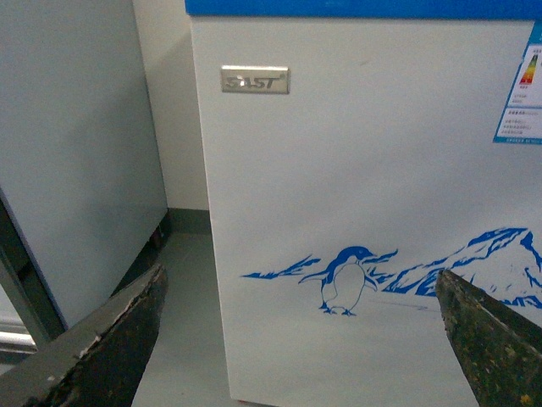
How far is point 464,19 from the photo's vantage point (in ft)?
0.942

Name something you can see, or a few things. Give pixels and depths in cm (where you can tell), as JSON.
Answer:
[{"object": "penguin graphic", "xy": [344, 281], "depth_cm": 45.9}, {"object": "tall grey cabinet", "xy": [76, 153]}]

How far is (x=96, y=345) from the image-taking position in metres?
0.066

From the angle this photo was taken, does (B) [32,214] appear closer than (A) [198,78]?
No

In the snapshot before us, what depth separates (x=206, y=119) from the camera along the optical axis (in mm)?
370

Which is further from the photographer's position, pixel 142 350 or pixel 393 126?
pixel 393 126

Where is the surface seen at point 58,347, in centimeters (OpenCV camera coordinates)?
(-4.1, 2.7, 6.5)

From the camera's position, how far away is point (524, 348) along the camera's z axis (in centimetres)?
7.0

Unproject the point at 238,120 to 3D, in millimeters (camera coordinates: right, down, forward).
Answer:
(-35, -95, 365)

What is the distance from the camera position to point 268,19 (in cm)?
31.1

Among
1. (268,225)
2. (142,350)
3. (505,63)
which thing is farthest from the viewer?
(268,225)

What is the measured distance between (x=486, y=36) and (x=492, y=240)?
0.222m

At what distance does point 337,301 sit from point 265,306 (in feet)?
0.356

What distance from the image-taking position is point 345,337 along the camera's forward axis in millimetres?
515

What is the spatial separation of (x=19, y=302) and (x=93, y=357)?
690 millimetres

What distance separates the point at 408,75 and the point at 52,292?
27.97 inches

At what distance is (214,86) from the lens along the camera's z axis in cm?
35.0

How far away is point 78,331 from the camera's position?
0.070 m
